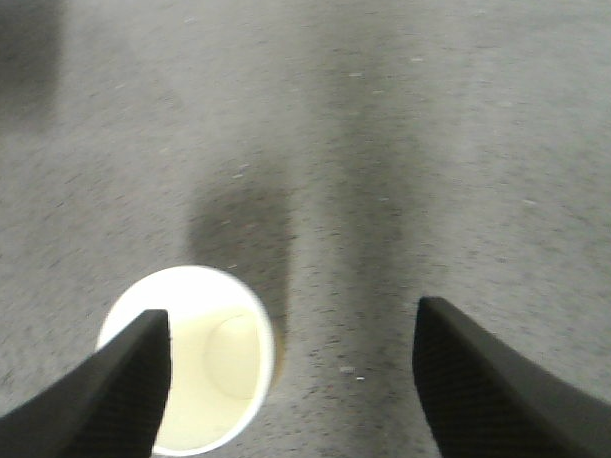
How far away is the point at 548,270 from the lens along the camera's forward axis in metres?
0.359

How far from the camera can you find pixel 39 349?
387mm

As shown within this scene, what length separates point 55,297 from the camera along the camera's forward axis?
39.7cm

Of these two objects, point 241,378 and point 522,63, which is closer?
point 241,378

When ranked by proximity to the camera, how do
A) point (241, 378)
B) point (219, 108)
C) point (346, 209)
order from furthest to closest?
point (219, 108), point (346, 209), point (241, 378)

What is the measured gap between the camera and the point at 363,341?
360 millimetres

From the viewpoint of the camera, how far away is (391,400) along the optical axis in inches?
13.67

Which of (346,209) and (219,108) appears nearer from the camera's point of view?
(346,209)

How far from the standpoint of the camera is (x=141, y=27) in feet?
1.524

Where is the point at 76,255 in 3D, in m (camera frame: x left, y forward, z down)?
(0.190, 0.405, 0.022)

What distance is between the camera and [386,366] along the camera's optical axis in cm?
35.3

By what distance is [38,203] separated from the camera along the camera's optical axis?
42.3 centimetres

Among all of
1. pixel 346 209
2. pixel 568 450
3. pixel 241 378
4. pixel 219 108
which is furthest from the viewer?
pixel 219 108

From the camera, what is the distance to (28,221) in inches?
16.50

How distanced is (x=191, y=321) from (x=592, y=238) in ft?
0.943

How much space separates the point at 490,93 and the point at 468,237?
123mm

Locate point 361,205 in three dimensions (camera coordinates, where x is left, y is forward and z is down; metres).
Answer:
(-0.044, 0.389, -0.018)

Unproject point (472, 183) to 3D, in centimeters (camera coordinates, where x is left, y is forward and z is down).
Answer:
(-12.8, 38.3, -3.5)

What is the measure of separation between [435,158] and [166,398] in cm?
32.6

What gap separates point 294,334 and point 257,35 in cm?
27.0

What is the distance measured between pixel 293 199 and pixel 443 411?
30.3 centimetres

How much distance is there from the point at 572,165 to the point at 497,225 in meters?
0.074

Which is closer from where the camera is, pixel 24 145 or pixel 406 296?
pixel 406 296
